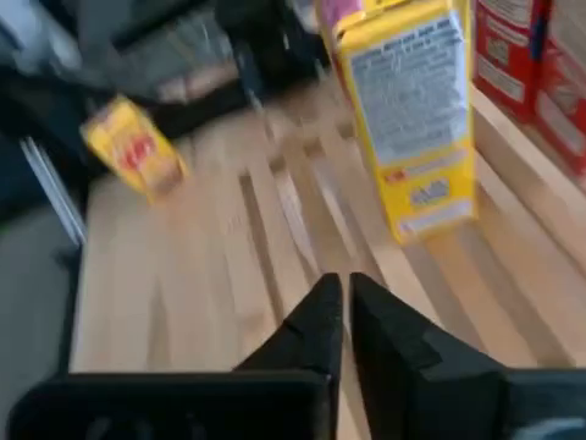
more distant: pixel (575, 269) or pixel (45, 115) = pixel (45, 115)
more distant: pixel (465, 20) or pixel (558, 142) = pixel (558, 142)
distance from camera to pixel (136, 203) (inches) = 23.4
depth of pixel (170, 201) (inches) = 22.3
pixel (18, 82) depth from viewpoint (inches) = 20.9
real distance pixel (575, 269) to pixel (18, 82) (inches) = 25.2
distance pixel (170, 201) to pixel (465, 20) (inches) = 19.7
